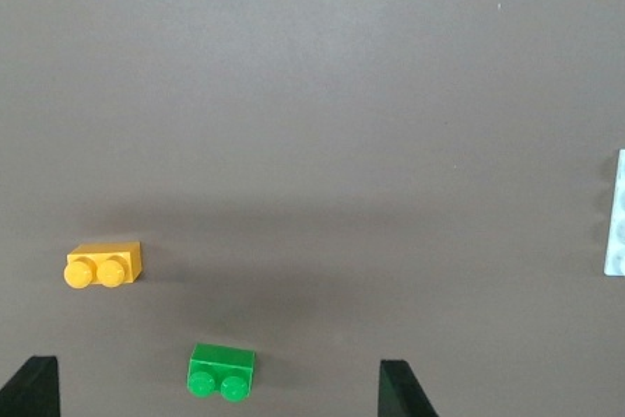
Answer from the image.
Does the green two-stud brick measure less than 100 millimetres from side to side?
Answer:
yes
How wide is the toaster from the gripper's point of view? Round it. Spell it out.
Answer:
toaster not found
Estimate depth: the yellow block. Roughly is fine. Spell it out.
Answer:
five hundred three millimetres
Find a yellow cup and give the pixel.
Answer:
yellow cup not found
